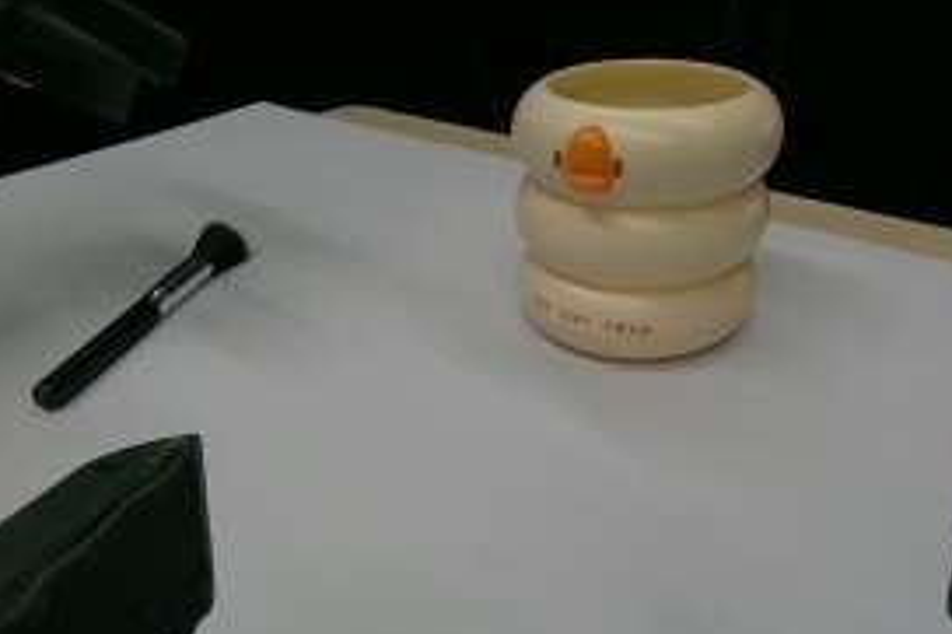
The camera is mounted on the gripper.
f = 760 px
Let me know whether the cup exceeds 17 centimeters in width.
A. No B. Yes
A

From where this photo was taken, how far away is the cup?
A. 27 centimeters B. 216 centimeters C. 108 centimeters D. 54 centimeters
A

How far is the brush near x=138, y=327 to the cup near x=649, y=208?
A. 13 centimeters B. 23 centimeters
B

